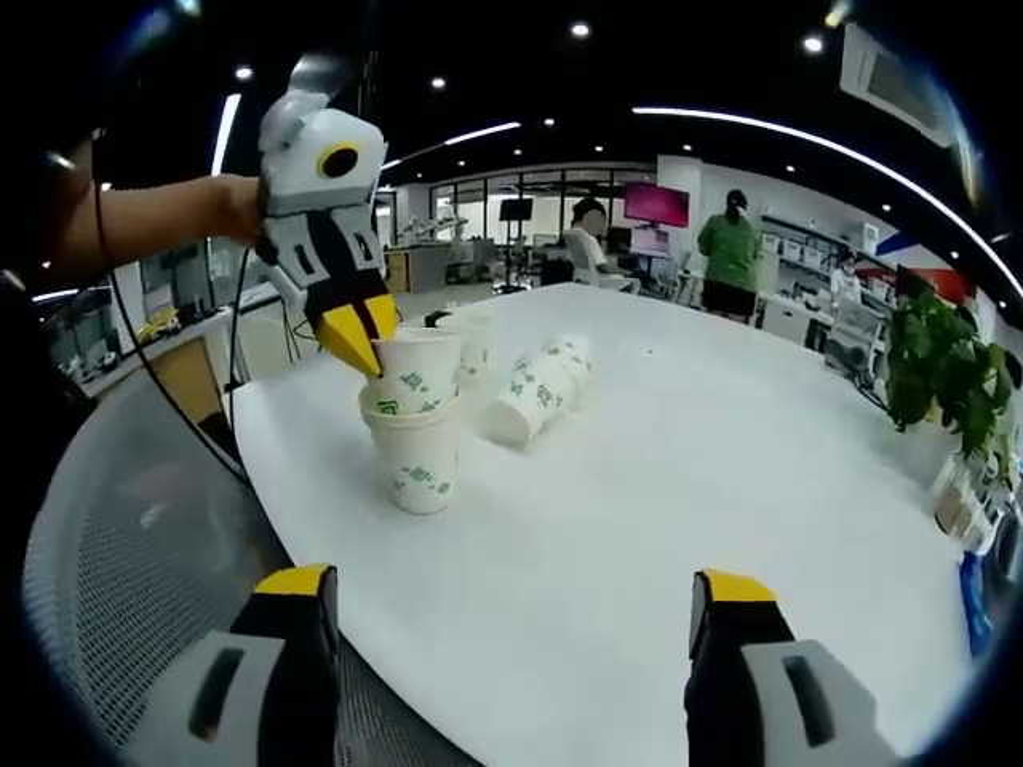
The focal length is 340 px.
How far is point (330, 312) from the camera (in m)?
0.165
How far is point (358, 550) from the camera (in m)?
0.197
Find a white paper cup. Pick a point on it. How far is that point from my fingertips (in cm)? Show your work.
Where the fingertips would meet: pixel (541, 533), depth ≈ 12.8 cm
White paper cup: pixel (417, 384), depth ≈ 18.9 cm
Forward = object depth - fingertip depth = 18.9 - 12.8 = 6.1 cm
Right of the fingertips ≈ -6.6 cm
Down from the fingertips ≈ -6.2 cm
Distance = √(forward² + right² + down²) = √(6.1² + (-6.6)² + (-6.2)²) = 10.9 cm
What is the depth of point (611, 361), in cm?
45.7
